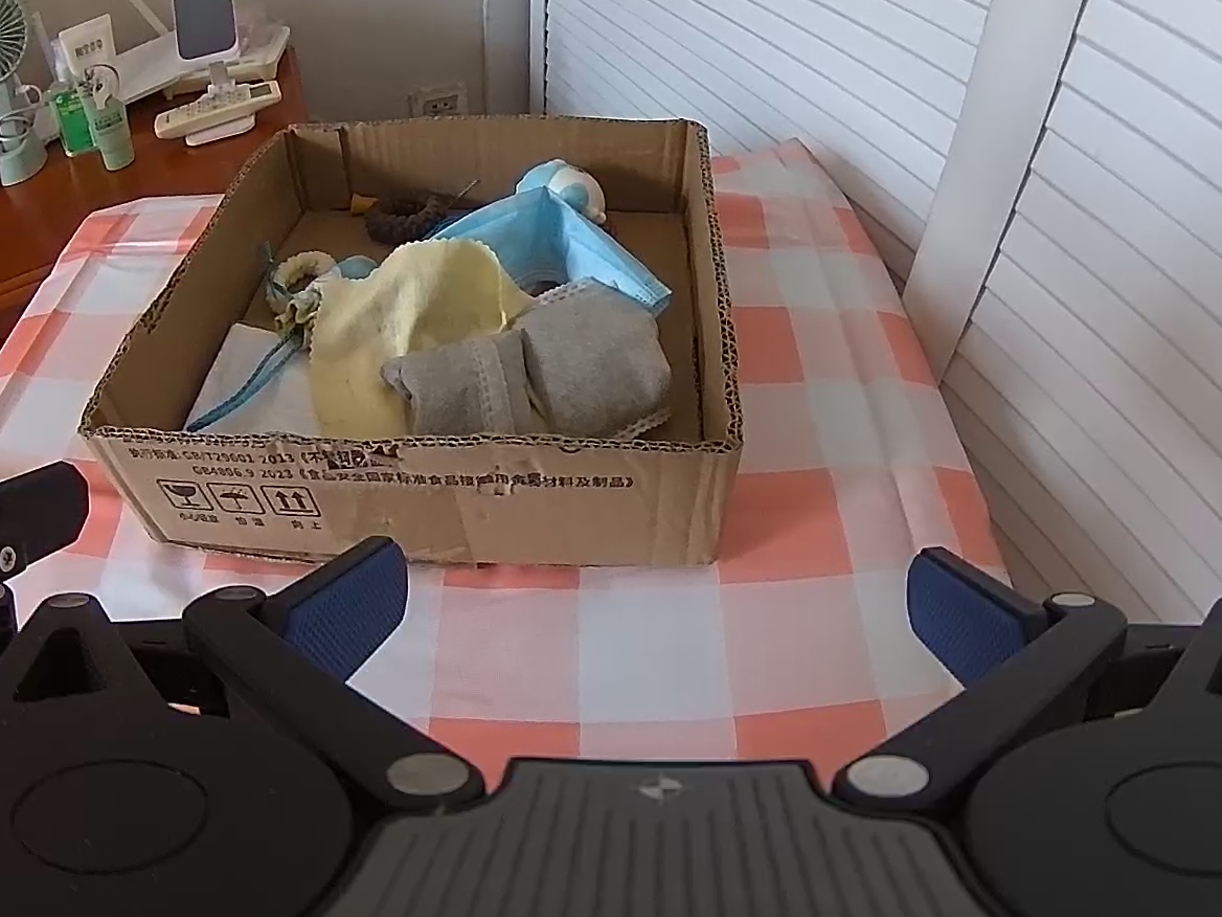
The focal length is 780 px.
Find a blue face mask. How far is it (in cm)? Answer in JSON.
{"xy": [538, 238], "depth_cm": 38.9}
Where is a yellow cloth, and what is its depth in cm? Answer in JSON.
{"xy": [433, 295], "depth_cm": 34.5}
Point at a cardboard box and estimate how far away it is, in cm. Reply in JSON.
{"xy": [474, 498], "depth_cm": 26.6}
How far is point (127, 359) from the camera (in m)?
0.27
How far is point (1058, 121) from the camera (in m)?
0.32
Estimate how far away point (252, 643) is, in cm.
7.4
